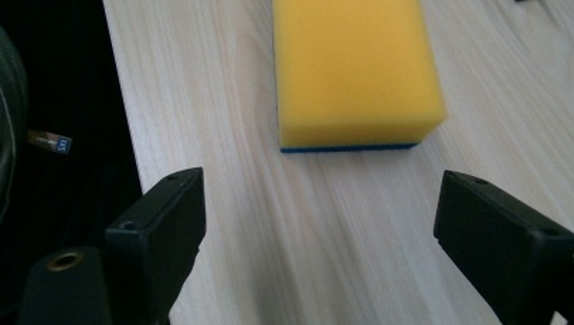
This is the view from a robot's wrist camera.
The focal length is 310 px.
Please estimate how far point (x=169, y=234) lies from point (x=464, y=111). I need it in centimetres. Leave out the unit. 16.0
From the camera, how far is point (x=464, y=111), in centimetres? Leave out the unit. 16.4
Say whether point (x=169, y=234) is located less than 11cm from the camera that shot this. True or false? True
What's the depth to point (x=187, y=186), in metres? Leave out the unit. 0.081
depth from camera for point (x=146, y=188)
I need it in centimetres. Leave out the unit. 14.5
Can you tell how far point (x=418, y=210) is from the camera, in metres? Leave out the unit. 0.147
